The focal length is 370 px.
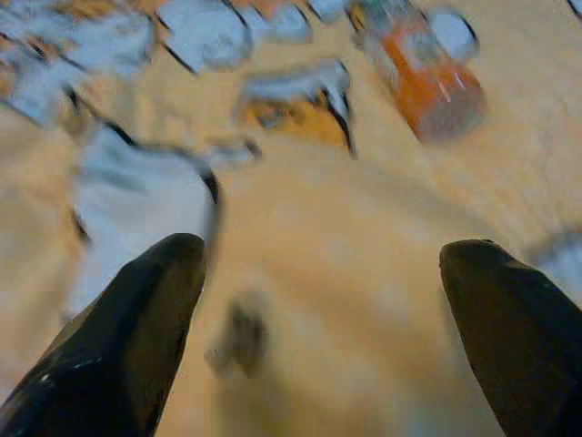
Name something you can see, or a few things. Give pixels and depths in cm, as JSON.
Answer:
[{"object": "bottle", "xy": [423, 77], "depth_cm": 27.5}]

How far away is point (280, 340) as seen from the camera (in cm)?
12.7

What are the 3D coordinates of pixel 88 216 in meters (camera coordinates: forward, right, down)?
(0.172, -0.097, -0.001)

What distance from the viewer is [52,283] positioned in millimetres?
178

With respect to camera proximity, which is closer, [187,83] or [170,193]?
[170,193]

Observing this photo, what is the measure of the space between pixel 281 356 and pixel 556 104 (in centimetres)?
27.8

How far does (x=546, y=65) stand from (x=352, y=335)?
1.001ft

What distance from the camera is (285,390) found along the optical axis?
0.400 ft

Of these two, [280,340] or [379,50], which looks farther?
[379,50]

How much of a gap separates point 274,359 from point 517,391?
7.6cm

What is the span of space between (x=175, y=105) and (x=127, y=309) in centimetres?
26.7

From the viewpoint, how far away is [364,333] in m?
0.13

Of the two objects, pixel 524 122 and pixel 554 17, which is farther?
pixel 554 17

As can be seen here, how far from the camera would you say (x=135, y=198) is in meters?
0.17

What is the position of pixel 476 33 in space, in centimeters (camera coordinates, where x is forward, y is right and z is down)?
(34.0, 16.8, -17.2)

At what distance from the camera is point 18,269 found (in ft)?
0.61

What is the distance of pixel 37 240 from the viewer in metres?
0.18

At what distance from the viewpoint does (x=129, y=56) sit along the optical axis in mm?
380
